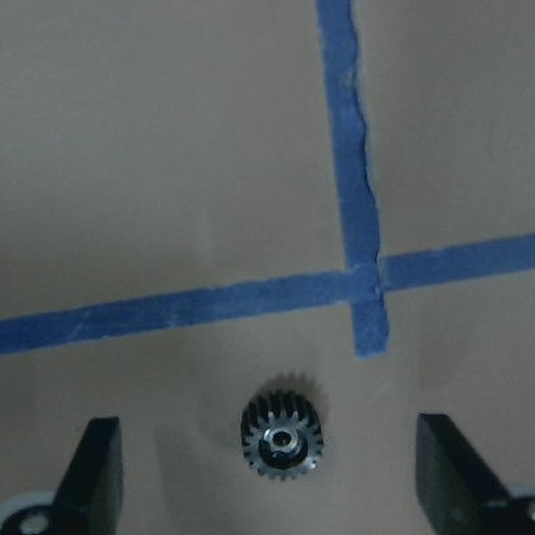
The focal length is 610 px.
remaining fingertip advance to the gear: 0.5 centimeters.
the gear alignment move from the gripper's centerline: Right: 0.5 centimeters, up: 0.1 centimeters.
